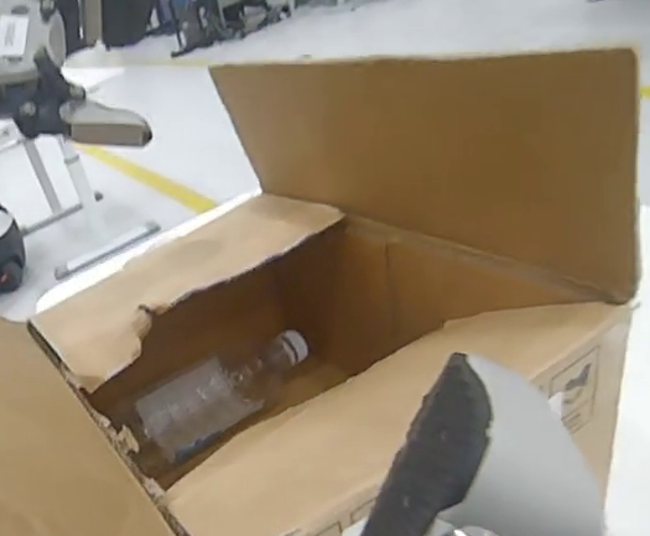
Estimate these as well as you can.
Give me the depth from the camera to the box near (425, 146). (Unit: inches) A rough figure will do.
14 in
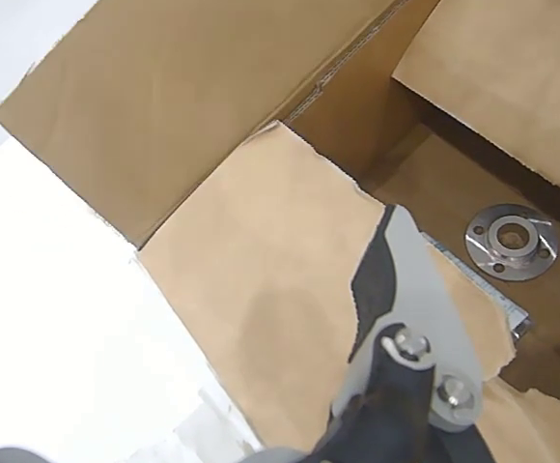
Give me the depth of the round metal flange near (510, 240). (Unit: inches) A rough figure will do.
14 in
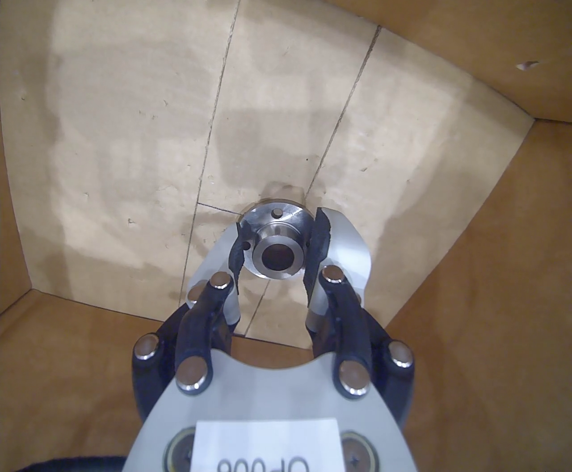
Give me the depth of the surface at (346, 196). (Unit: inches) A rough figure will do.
5 in
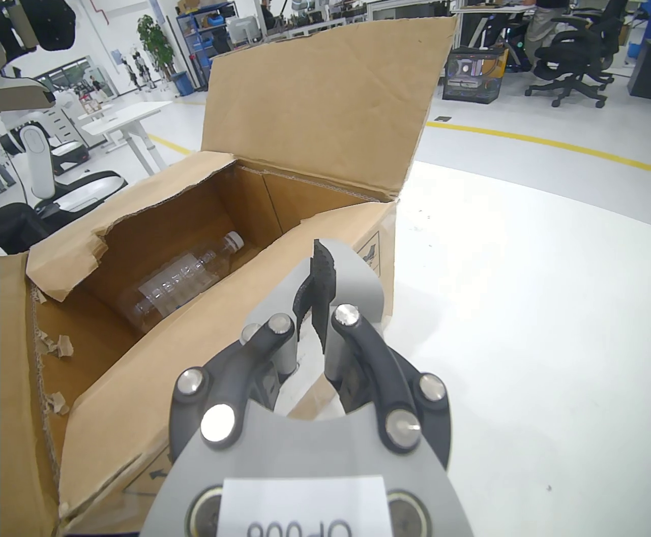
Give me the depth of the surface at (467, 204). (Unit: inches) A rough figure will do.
15 in
